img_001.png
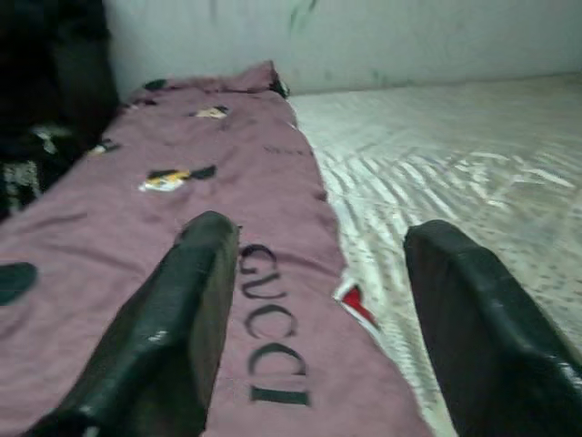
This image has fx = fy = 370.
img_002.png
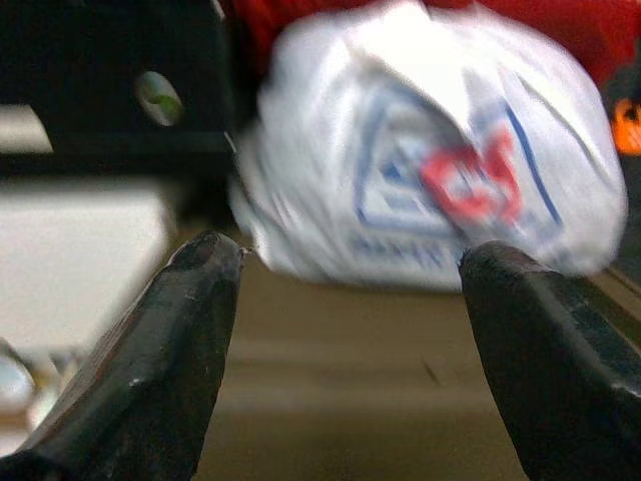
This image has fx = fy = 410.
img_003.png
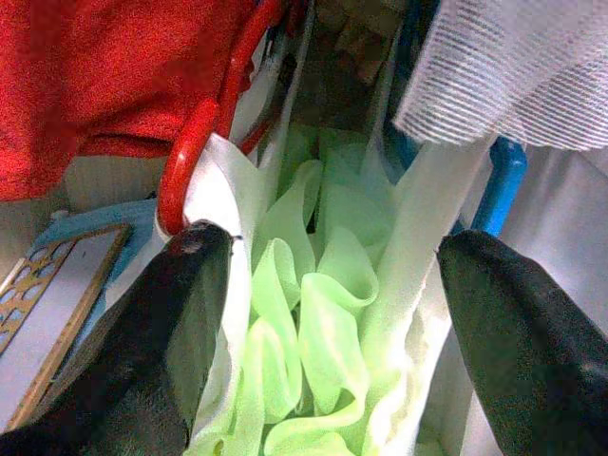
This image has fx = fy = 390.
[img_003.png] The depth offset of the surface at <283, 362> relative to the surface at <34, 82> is eight centimetres.
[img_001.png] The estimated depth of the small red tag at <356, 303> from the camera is thirty-five centimetres.
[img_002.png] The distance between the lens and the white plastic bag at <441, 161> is twenty-seven centimetres.
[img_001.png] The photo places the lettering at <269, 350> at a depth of twenty-eight centimetres.
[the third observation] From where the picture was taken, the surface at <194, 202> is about eleven centimetres away.
